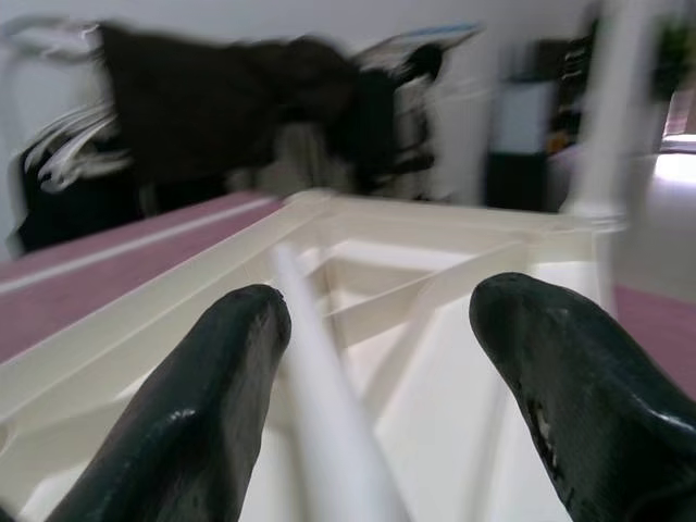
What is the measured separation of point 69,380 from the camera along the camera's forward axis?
0.847 ft

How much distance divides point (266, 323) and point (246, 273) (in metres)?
0.324

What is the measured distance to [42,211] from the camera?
813 millimetres

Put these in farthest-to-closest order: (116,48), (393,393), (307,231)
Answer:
(116,48) → (307,231) → (393,393)

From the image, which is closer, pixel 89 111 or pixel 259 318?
pixel 259 318

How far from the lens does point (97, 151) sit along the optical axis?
0.832 m

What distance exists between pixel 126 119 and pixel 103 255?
1.243 ft

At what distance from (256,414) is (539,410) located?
0.051 m

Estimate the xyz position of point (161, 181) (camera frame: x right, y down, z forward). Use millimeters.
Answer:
(-347, -136, 829)

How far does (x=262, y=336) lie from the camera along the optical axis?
0.270ft

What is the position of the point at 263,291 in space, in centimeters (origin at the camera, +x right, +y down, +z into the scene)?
(-1.7, 0.8, 9.2)

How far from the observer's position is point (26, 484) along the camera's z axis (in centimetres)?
21.2

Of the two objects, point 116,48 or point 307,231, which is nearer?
point 307,231

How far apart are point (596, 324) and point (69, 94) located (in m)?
1.004

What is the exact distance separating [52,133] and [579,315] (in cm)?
96.3

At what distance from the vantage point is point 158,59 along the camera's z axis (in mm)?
810

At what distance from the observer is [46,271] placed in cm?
49.2

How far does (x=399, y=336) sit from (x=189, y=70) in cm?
74.5

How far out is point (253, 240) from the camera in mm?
440

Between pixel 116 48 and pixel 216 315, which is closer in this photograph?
pixel 216 315

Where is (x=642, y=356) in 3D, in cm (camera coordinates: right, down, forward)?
(4.3, 1.5, 6.3)

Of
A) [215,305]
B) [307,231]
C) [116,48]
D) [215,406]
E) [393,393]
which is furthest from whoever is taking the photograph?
[116,48]

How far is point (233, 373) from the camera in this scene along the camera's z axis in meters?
0.066
